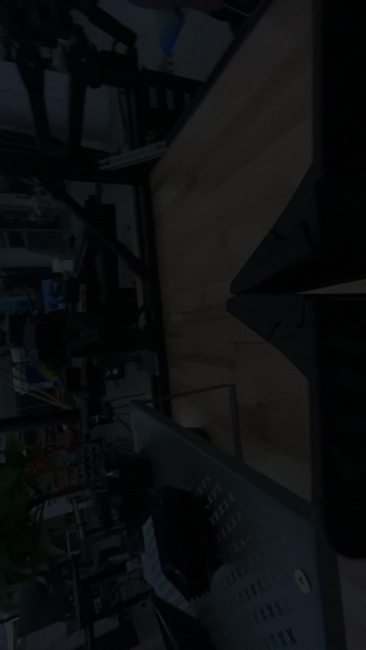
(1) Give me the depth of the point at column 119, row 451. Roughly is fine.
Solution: Around 16 inches
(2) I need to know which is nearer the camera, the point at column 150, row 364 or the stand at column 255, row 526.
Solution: The stand at column 255, row 526
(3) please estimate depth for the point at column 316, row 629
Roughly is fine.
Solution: Around 7 inches
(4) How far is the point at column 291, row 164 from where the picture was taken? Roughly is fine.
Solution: Around 14 inches
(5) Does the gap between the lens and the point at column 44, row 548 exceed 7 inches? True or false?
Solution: True
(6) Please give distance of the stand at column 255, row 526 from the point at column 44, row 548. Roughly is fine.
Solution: Around 14 inches
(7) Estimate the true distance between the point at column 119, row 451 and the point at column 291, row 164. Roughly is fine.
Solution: Around 15 inches
